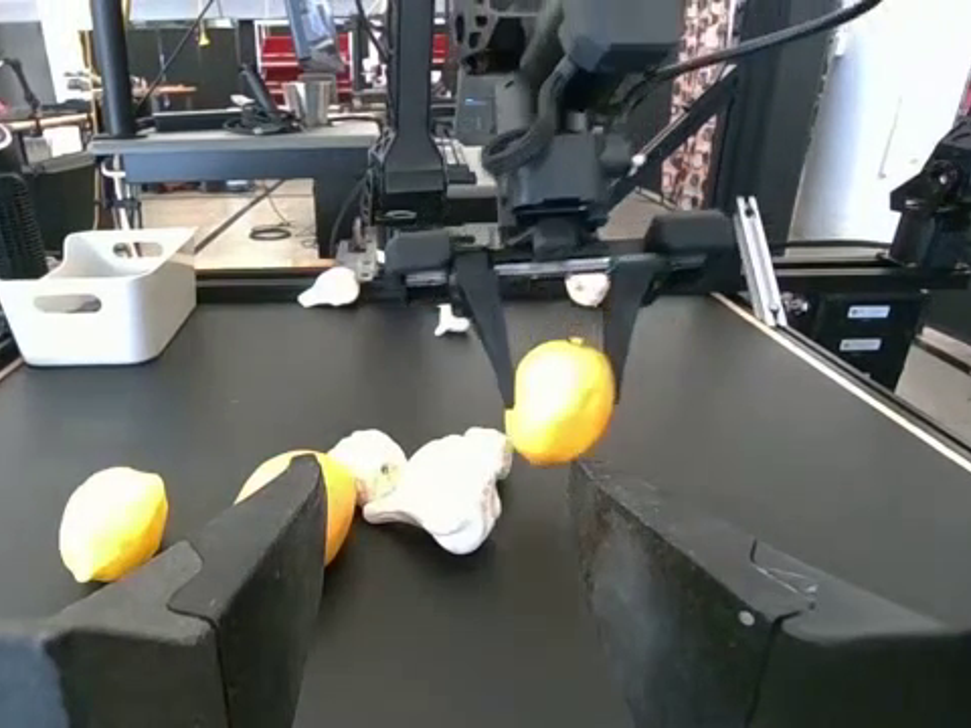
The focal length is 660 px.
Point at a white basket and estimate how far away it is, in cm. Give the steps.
Pixel: (98, 314)
Edges: (1, 301), (195, 294)
Apparent span = sqrt((195 - 1)^2 + (301 - 294)^2) = 194 px
Actual span ≈ 18.5 cm
Depth = focal length * actual span / apparent span = 660 * 18.5 / 194 = 62.9 cm
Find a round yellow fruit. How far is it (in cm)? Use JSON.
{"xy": [340, 486], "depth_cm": 34.5}
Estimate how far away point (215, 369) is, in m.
0.59
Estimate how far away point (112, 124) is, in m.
1.03
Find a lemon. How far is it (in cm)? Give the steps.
Pixel: (557, 421)
Edges: (560, 340), (560, 464)
Apparent span = 464 - 340 = 124 px
Actual span ≈ 6.5 cm
Depth = focal length * actual span / apparent span = 660 * 6.5 / 124 = 34.6 cm
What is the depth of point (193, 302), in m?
0.73
